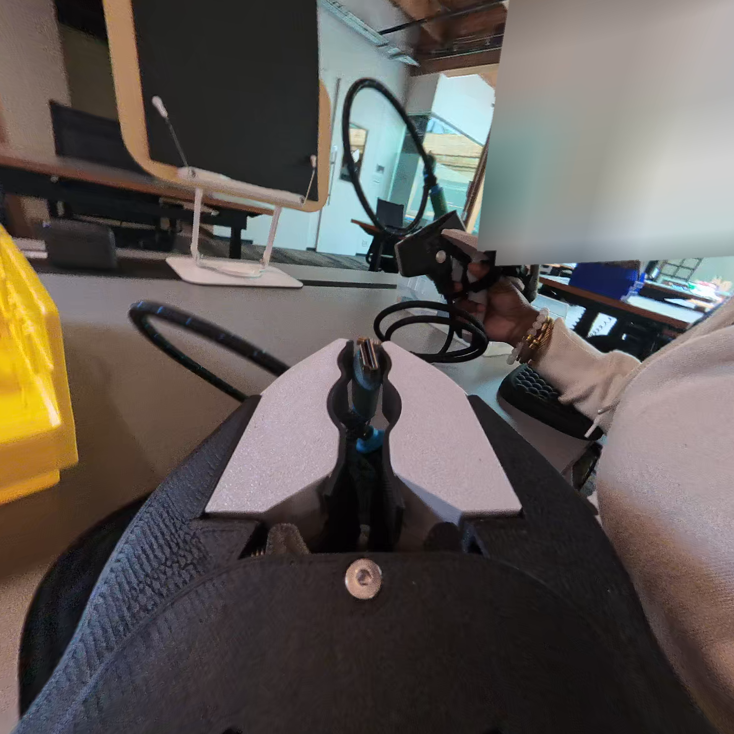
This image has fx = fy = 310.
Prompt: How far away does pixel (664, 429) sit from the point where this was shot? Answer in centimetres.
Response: Around 12.8 centimetres.

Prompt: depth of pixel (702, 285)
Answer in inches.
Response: Pixel (702, 285) sits about 143.9 inches away.

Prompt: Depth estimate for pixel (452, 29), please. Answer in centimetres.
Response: It's about 424.3 centimetres away.

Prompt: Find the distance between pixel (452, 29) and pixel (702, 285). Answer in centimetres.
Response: Around 466.5 centimetres.

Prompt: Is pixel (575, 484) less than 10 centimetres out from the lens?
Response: No

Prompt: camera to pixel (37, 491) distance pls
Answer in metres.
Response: Pixel (37, 491) sits about 0.163 metres away.

